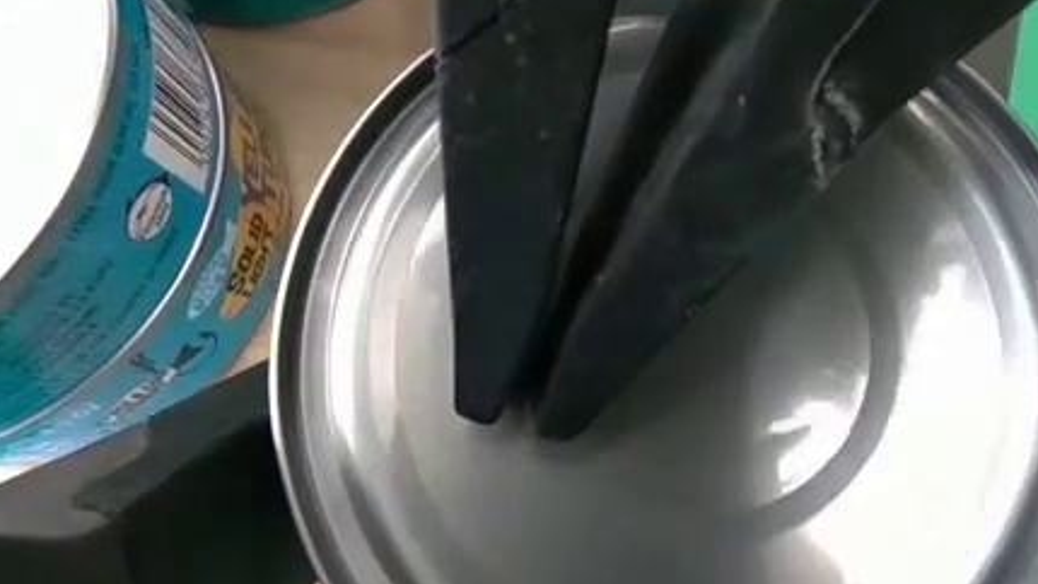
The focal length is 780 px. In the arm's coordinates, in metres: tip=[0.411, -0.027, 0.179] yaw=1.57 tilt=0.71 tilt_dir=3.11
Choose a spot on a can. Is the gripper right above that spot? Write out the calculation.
Can: at (843, 486)
Spot straight below the gripper: (677, 356)
Error right in the picture ≈ 0.014 m
Error up in the picture ≈ -0.019 m
Picture right, in the arm's axes = (cos(yaw), sin(yaw)) = (cos(1.57), sin(1.57)) = (0.001, 1.000)
Picture up, in the arm's axes = (-sin(yaw), cos(yaw)) = (-1.000, 0.001)
Move = error right × picture right + error up × picture up = 0.014 × (0.001, 1.000) + (-0.019) × (-1.000, 0.001) = (0.019, 0.014) m
Target = tip + move = (0.411, -0.027) + (0.019, 0.014) = (0.430, -0.013) m
Distance to move = √(0.019² + 0.014²) = 0.024 m
Lined up (within 0.02 m)? 0.024 ≥ 0.02, so no
